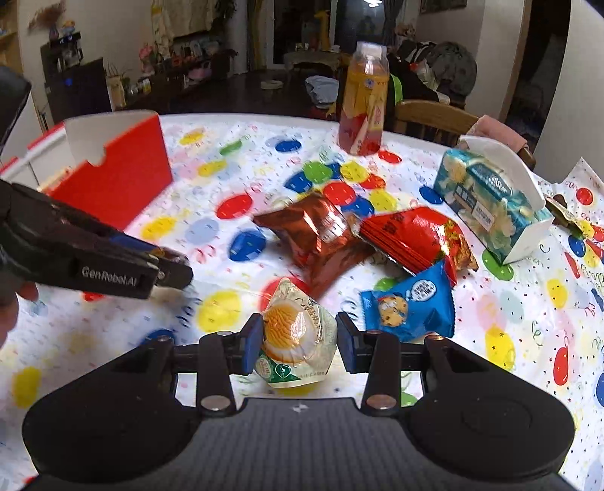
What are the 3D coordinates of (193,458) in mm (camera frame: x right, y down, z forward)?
(-19, 37, 38)

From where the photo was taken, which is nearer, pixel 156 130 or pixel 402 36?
pixel 156 130

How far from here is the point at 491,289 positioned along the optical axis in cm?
25.1

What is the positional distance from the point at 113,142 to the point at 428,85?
1957 mm

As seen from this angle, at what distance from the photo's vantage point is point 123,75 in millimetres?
2077

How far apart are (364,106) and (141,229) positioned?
348mm

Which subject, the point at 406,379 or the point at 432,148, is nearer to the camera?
the point at 406,379

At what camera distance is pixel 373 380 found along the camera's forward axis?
0.07 metres

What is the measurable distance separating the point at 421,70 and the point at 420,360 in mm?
2148

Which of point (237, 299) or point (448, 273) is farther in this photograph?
point (237, 299)

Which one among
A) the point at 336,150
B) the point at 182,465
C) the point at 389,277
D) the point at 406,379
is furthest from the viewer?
the point at 336,150

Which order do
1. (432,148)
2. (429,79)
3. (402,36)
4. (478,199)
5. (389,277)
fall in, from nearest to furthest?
(389,277) < (478,199) < (432,148) < (429,79) < (402,36)

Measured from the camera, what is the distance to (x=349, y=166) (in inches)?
15.94

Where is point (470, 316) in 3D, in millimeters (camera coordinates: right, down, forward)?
(165, 62, 230)

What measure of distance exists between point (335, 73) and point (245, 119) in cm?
308.1

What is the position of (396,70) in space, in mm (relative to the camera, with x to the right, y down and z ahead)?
(650, -1201, 1515)

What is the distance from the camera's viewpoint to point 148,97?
227.9 centimetres

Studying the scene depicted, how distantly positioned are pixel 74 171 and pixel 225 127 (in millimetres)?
346

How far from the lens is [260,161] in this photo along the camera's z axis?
1.338 feet

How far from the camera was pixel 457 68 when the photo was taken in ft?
4.44

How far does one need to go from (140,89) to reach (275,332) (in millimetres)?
3134

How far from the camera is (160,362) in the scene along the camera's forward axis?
7.0cm

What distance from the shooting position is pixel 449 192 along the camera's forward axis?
1.115 ft
